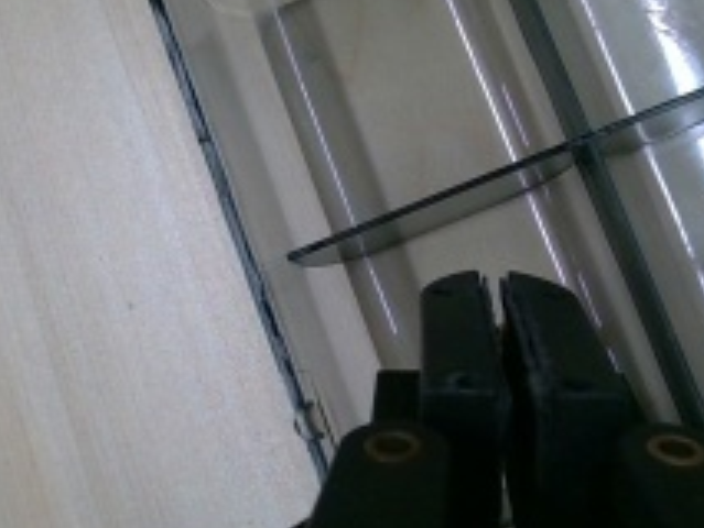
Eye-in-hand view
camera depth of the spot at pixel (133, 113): 171 mm.
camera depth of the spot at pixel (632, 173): 146 mm.
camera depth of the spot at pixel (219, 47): 168 mm.
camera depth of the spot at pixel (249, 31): 166 mm.
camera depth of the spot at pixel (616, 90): 147 mm.
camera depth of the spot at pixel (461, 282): 101 mm.
